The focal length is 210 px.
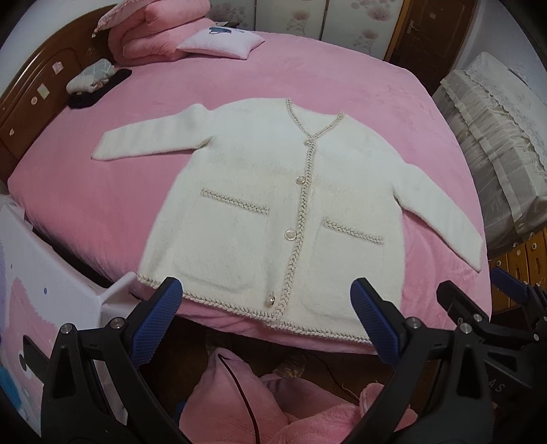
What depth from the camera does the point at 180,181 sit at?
1.676 ft

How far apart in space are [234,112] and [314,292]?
61.4cm

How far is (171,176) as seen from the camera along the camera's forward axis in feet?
1.723

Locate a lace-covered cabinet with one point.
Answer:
(495, 143)

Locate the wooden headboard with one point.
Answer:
(30, 89)

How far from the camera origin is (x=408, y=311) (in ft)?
1.337

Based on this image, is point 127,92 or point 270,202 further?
point 127,92

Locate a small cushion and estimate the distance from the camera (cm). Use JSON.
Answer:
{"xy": [222, 42], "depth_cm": 92.3}

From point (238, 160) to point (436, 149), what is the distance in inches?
35.58

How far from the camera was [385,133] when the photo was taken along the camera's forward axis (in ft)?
2.337

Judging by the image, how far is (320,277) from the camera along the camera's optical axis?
0.437m

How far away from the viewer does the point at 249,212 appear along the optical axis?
19.38 inches

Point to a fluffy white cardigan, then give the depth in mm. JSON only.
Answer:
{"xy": [273, 191], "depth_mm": 525}

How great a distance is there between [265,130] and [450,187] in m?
0.762

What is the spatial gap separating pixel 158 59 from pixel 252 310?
59.48 inches

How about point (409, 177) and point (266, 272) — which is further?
point (409, 177)

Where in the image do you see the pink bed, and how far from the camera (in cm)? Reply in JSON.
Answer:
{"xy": [307, 71], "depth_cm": 90.7}

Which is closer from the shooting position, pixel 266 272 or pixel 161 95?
pixel 266 272

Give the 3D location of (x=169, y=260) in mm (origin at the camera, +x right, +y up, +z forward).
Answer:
(-220, -86, 414)

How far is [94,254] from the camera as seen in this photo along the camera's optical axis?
405 mm

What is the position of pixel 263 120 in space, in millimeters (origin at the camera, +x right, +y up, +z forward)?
(-26, 332, 647)

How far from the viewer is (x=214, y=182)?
52.2cm
